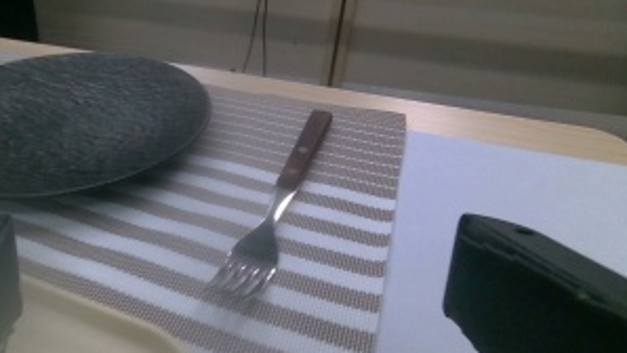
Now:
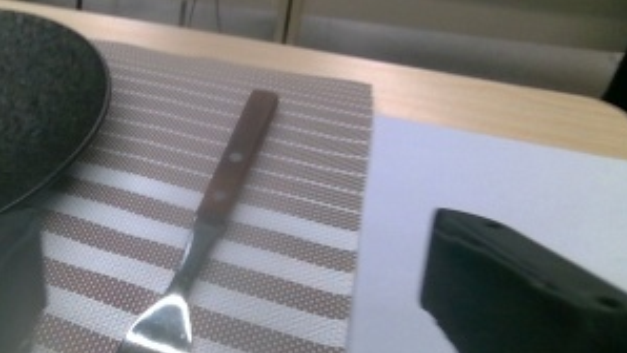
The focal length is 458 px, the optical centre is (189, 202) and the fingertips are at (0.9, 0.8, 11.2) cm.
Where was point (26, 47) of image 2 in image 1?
[141, 79]
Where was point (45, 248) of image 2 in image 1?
[168, 201]
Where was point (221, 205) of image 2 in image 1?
[294, 177]
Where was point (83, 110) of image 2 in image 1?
[190, 117]
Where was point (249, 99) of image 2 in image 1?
[310, 116]
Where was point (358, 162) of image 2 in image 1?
[395, 159]
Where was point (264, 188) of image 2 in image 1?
[323, 172]
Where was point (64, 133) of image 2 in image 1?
[179, 130]
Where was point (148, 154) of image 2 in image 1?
[236, 150]
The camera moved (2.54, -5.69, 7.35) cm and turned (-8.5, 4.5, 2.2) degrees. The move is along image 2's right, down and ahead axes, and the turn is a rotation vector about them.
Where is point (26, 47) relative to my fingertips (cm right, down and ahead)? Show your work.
Same point in image 1: (141, 79)
Lens distortion: small
Corrected for the turn = (141, 79) rotated by (8.5, -4.5, -2.2) degrees = (94, 3)
Disparity in x = 94 - 26 = 68 px
Pixels from centre = 94 - 189 = -95 px
Depth = (focal length · move right - pixels from centre · move ahead) / disparity = (458 · 2.54 - (-95) · 7.35) / 68 = (1163.32 - (-698.25)) / 68 = 1861.57 / 68 = 27.4 cm
Right of the camera = (x - centre x) · depth / focal length = (26 - 189) · 27.4 / 458 = -9.8 cm
Down from the camera = (y - centre y) · depth / focal length = (47 - 202) · 27.4 / 458 = -9.3 cm
Offset = (right, down, depth) - fingertips = (-9.8, -9.3, 27.4) - (0.9, 0.8, 11.2) = (-10.7, -10.1, 16.2) cm
Is that point where the fingertips would close? no
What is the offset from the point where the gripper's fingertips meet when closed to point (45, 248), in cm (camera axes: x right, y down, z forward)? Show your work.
Same point in image 1: (168, 201)
Lens distortion: small
Corrected for the turn = (168, 201) rotated by (8.5, -4.5, -2.2) degrees = (130, 134)
Disparity in y = 134 - 248 = -114 px
Pixels from centre = 134 - 202 = -68 px
Depth = (focal length · move down - pixels from centre · move ahead) / disparity = (458 · (-5.69) - (-68) · 7.35) / (-114) = (-2606.02 - (-499.8)) / (-114) = -2106.22 / (-114) = 18.5 cm
Right of the camera = (x - centre x) · depth / focal length = (45 - 189) · 18.5 / 458 = -5.8 cm
Down from the camera = (y - centre y) · depth / focal length = (248 - 202) · 18.5 / 458 = 1.9 cm
Offset = (right, down, depth) - fingertips = (-5.8, 1.9, 18.5) - (0.9, 0.8, 11.2) = (-6.7, 1.1, 7.3) cm
Is that point where the fingertips would close? no
